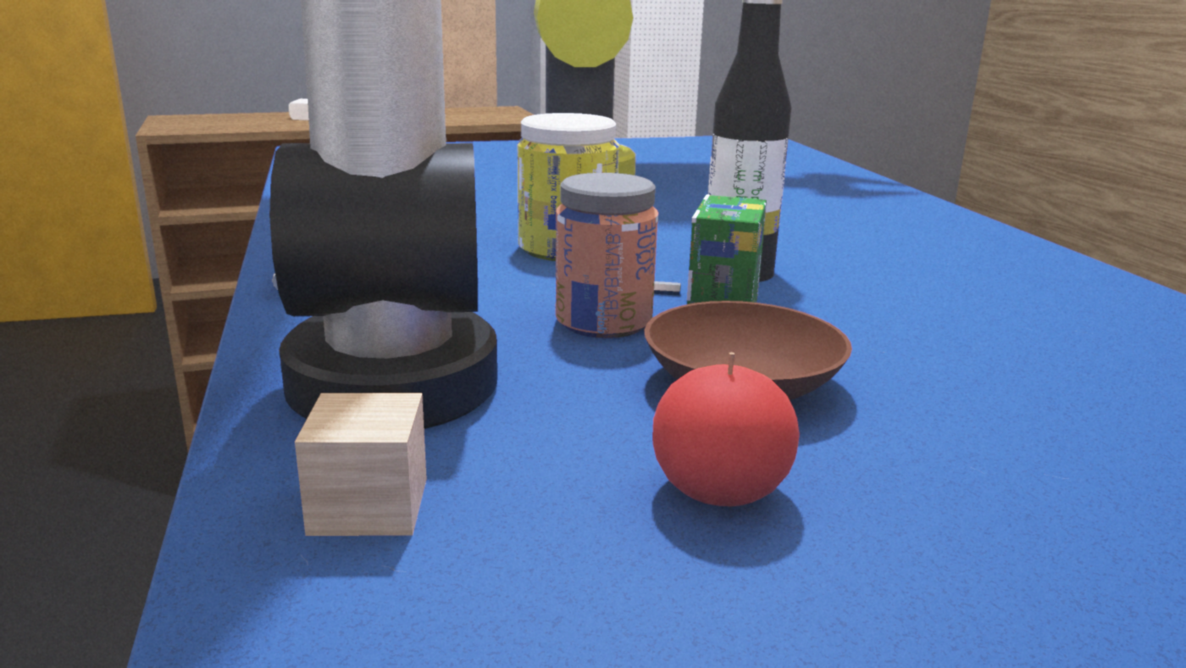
Which sits further from the lens, the jar located at (x=606, y=254) or the block located at (x=362, y=464)?

the jar

camera to point (x=384, y=414) distance pls

about 41 cm

What's the distance from my viewpoint to the bowl located at (x=751, y=342)?

about 59 cm

Which has more distance from the camera: the bottle located at (x=754, y=123) or point (x=1000, y=464)?

the bottle located at (x=754, y=123)

Camera distance of point (x=824, y=424)?

about 51 cm

Assess if point (x=164, y=217) is at a larger distance from the camera than point (x=663, y=453). True or false?

true

Is point (x=197, y=7) more in the foreground than point (x=346, y=327)? True or false?

false

